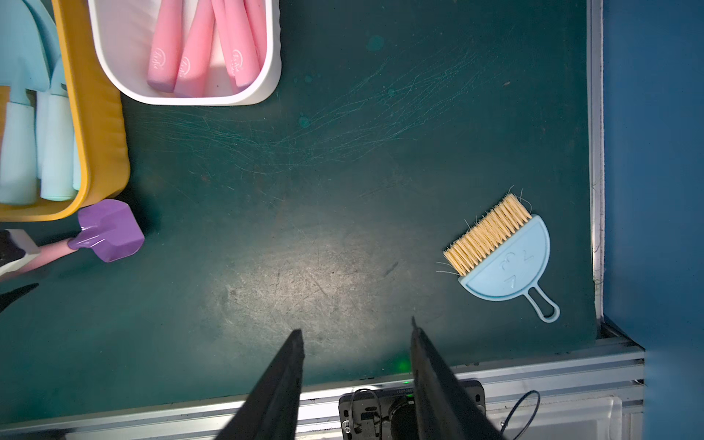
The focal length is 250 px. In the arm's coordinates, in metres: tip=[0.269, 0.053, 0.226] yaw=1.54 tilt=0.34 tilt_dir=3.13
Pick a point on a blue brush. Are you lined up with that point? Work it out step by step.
Blue brush: at (506, 263)
Going straight down, the gripper lands at: (354, 228)
Gap right in the picture ~ 0.193 m
Gap up in the picture ~ -0.040 m
Picture right, in the arm's axes = (cos(yaw), sin(yaw)) = (cos(1.54), sin(1.54)) = (0.031, 1.000)
Picture up, in the arm's axes = (-sin(yaw), cos(yaw)) = (-1.000, 0.031)
Move = gap right * picture right + gap up * picture up = 0.193 * (0.031, 1.000) + (-0.040) * (-1.000, 0.031) = (0.046, 0.192) m
New position = tip + move = (0.269, 0.053) + (0.046, 0.192) = (0.315, 0.245) m
Distance to move = sqrt(0.046**2 + 0.192**2) = 0.197 m
Lined up (within 0.02 m)? 0.197 >= 0.02, so no
